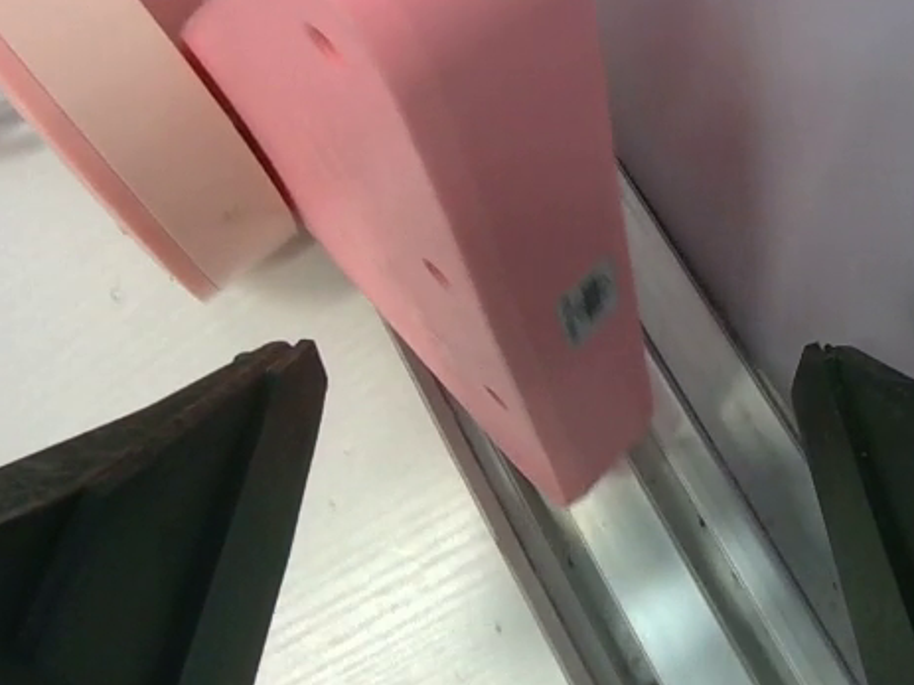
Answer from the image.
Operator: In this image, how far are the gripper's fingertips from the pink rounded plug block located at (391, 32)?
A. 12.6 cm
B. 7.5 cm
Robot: B
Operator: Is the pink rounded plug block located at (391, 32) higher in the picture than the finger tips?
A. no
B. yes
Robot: B
